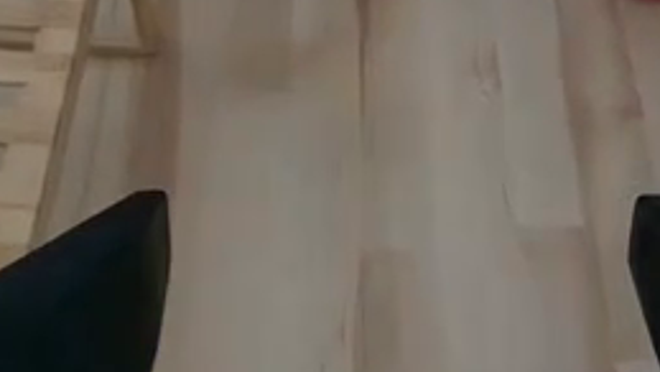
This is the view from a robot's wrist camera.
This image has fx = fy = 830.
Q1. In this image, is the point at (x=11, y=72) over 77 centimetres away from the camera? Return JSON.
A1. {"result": false}

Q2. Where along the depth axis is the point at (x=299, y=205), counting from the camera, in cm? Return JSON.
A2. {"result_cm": 48.6}

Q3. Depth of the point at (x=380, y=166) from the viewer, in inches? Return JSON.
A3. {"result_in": 19.7}

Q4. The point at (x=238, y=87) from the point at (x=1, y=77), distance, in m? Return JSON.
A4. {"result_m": 0.217}

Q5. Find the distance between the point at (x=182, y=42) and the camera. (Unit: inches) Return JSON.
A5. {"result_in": 21.0}

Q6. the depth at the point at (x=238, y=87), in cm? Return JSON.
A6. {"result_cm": 52.0}

